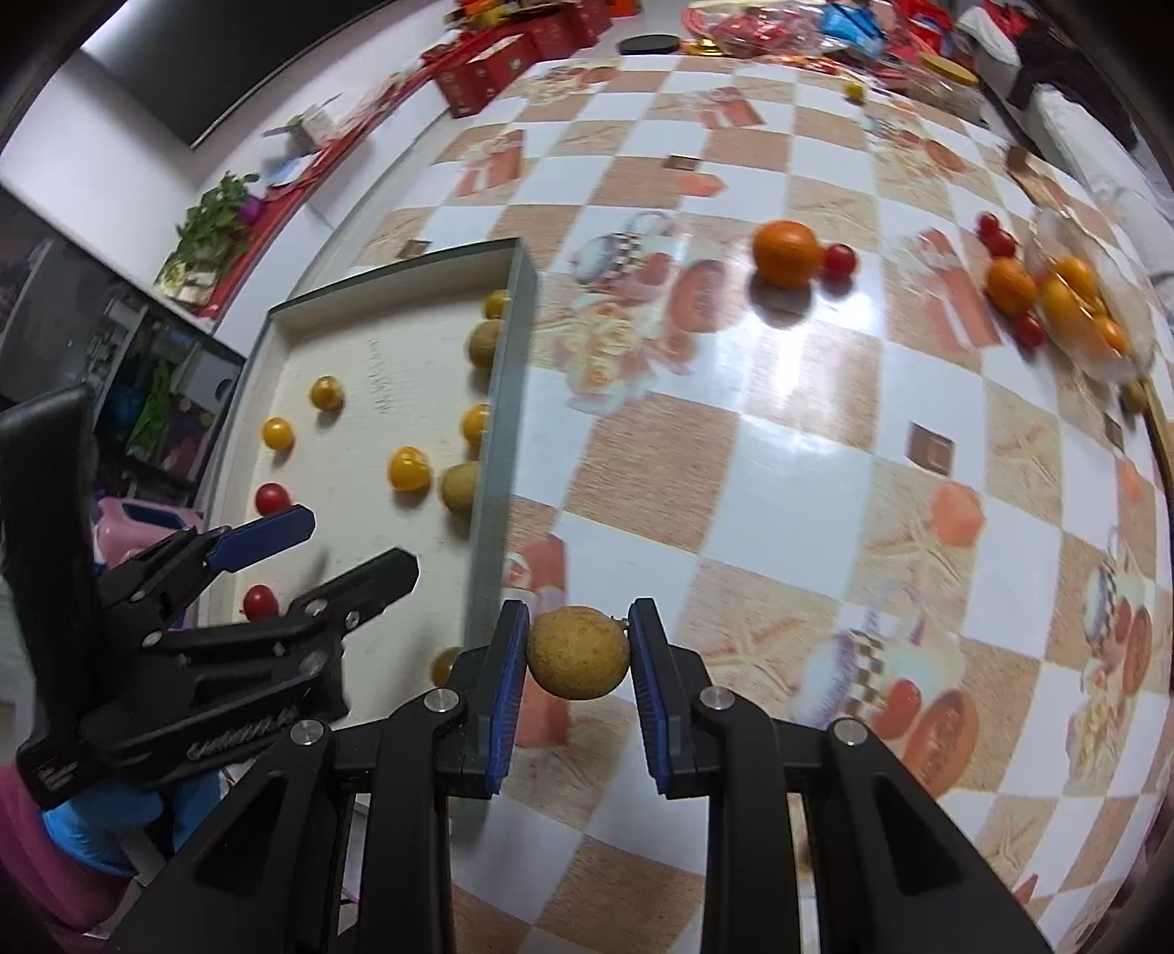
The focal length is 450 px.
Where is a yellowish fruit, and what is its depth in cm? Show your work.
Pixel: (409, 472)
Edge pixels: (409, 446), (409, 492)
Size in pixels = 492 − 446 = 46 px
Real size ≈ 2.2 cm
Distance = focal length × real size / size in pixels = 450 × 2.2 / 46 = 21.5 cm
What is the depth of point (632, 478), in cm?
19.5
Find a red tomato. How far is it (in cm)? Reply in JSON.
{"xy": [902, 704], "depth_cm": 13.6}
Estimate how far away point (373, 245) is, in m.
0.297
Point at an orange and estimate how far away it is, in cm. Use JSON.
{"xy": [789, 253], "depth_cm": 17.5}
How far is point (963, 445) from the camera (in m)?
0.153
